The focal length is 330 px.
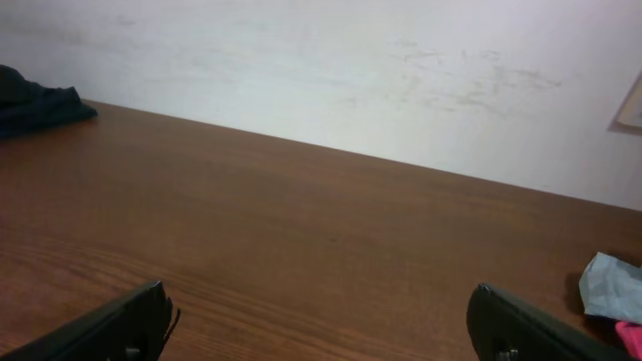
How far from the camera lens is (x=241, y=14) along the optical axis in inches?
22.07

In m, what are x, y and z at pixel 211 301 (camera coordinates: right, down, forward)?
(-0.097, 0.111, 0.294)

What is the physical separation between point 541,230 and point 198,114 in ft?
2.101

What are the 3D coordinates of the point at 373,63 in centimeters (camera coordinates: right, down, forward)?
(9.4, -19.5, 54.9)

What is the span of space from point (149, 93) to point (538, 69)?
0.713 meters

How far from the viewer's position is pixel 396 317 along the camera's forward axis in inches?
11.89

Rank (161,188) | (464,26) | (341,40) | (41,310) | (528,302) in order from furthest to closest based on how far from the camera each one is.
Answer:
1. (341,40)
2. (464,26)
3. (161,188)
4. (528,302)
5. (41,310)

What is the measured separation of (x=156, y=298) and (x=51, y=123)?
653 millimetres

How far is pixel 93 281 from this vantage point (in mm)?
298

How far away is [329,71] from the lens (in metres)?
0.571

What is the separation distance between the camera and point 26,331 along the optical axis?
251mm

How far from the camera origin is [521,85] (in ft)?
1.681

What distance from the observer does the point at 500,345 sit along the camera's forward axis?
81 mm

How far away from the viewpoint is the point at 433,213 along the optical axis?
1.543ft

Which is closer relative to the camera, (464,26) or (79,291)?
(79,291)

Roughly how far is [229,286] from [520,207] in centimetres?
46.1

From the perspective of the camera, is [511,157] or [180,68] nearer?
[511,157]
